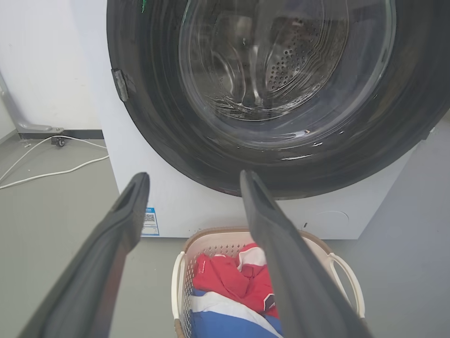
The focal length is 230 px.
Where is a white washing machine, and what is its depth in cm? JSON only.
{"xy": [297, 89], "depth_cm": 43.0}
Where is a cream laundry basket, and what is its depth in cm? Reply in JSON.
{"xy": [224, 241], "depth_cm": 49.7}
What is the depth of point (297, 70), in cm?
40.8
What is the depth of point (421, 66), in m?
0.313
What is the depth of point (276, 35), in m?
0.374
